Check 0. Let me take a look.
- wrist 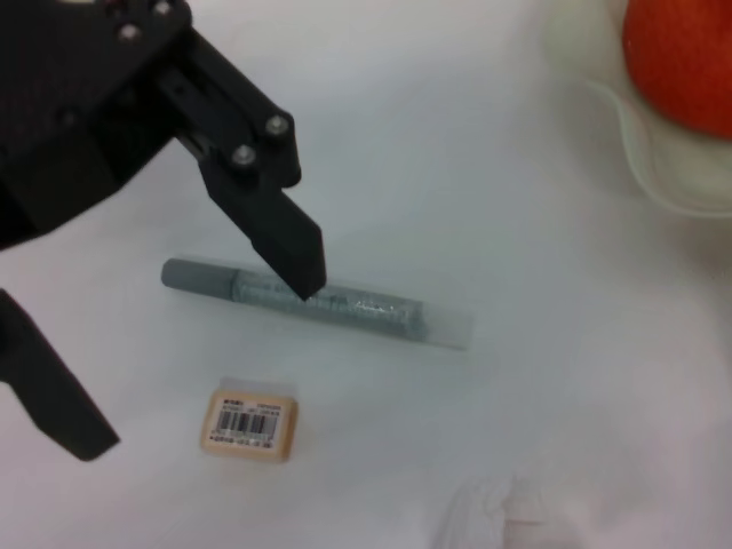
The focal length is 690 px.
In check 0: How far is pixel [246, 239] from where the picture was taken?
0.302 m
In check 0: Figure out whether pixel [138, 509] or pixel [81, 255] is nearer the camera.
pixel [138, 509]
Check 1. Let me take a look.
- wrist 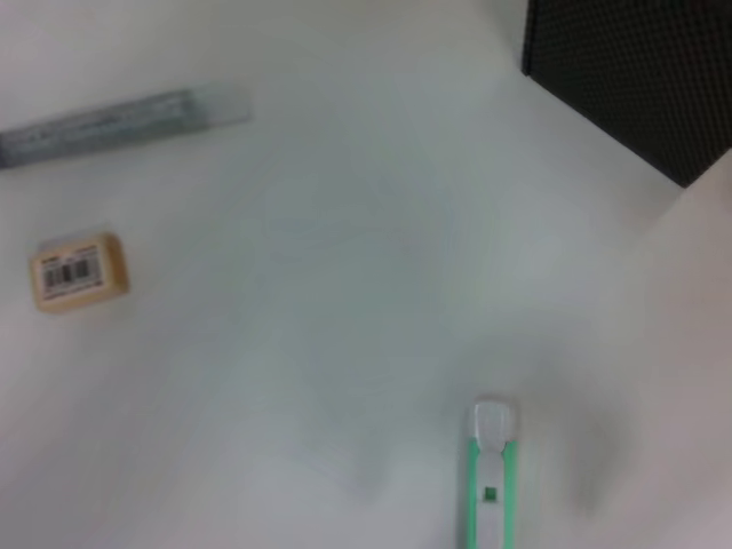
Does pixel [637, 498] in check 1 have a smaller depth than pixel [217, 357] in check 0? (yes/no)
yes
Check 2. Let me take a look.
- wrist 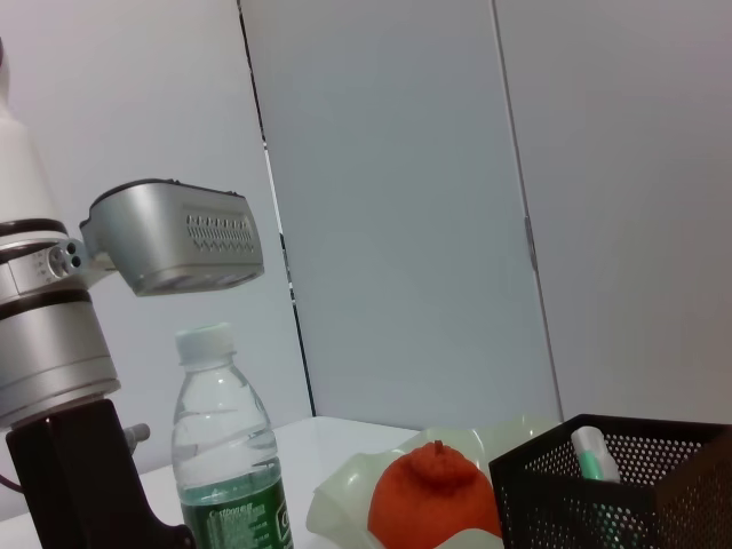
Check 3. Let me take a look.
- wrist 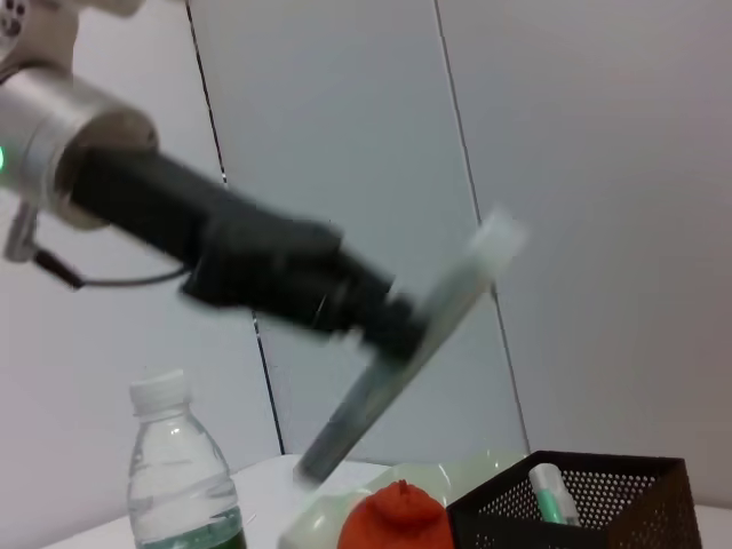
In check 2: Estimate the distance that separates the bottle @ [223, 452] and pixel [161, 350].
0.462 m
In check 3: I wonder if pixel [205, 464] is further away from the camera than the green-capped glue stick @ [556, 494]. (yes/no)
yes
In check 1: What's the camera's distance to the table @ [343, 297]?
0.248 m
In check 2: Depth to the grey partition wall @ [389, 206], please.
0.745 m
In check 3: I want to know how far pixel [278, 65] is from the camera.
0.787 m
